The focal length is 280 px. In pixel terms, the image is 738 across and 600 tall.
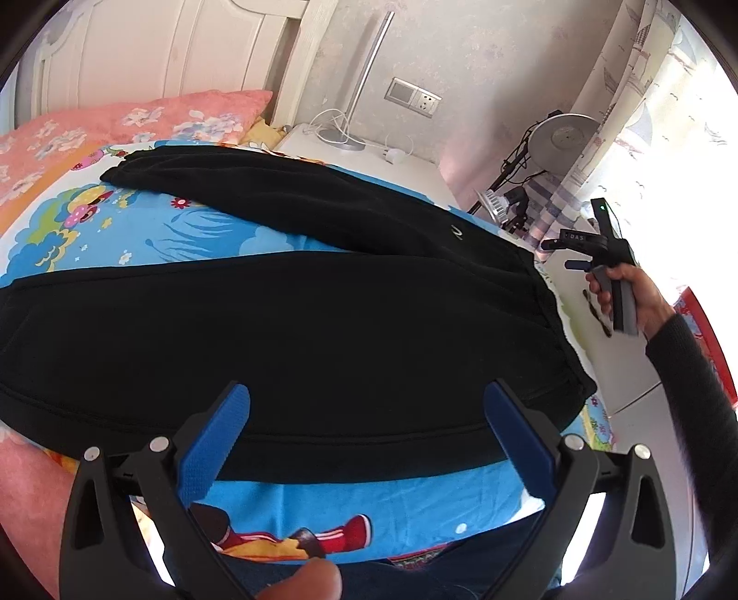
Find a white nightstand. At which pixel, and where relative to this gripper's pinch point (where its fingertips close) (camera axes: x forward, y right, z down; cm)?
(364, 153), offset (62.9, -1.0, -47.9)

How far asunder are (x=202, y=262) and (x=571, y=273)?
2.366 ft

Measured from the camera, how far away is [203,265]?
25.8 cm

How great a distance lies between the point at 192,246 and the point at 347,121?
715 millimetres

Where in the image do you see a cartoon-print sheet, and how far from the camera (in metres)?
[152,230], 0.274 metres

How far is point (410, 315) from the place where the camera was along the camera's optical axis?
0.995ft

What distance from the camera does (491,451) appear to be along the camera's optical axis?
9.83 inches

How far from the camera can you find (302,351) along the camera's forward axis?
0.243m

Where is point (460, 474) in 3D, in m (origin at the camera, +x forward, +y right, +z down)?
(0.231, 0.090, 0.166)

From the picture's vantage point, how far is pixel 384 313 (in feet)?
0.966

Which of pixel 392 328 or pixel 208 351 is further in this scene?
pixel 392 328

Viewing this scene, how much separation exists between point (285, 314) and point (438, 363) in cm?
16.2

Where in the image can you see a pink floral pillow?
(115, 123)

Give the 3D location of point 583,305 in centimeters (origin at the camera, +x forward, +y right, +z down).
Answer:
(50.4, 48.3, 0.4)

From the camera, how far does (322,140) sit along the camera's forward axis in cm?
72.6

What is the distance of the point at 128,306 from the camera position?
0.197m

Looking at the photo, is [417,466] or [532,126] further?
[532,126]

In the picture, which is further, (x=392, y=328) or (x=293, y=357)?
(x=392, y=328)

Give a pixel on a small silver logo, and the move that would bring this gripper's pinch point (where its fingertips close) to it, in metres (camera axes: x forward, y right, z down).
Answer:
(456,231), offset (0.371, 0.166, -0.168)

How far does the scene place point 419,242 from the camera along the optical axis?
36.9cm

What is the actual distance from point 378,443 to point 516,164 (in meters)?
0.969
